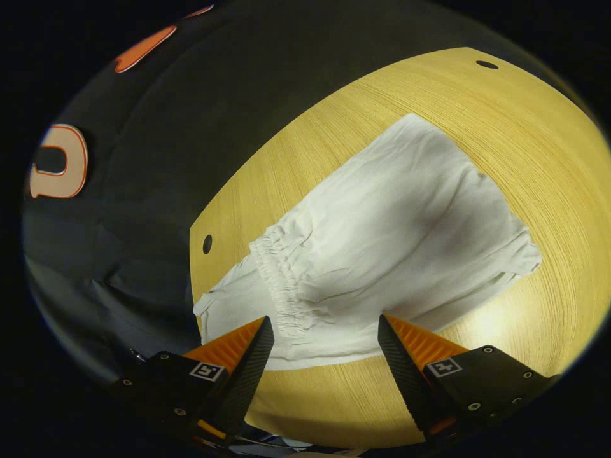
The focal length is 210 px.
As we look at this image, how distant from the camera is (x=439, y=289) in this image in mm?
135

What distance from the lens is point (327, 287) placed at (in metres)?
0.20

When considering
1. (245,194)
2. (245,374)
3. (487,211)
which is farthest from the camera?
(245,194)

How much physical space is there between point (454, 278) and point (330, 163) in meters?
0.25

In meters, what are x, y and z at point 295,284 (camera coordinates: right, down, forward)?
(-0.012, 0.072, 0.228)

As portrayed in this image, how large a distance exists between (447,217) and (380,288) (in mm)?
93

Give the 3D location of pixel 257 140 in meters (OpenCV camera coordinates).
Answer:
(-0.113, -0.231, 0.421)

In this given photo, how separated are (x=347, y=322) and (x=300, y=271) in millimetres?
88

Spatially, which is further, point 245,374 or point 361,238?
point 361,238

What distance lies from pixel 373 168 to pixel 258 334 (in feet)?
0.72

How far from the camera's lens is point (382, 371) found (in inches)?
6.30

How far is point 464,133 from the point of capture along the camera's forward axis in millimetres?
179

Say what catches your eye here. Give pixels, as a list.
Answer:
- light wooden table (548,158)

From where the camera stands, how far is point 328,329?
0.18m

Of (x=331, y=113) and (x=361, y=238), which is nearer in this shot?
(x=361, y=238)

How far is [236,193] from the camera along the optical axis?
1.453ft

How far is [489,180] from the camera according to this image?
0.370ft

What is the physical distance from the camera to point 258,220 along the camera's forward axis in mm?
358
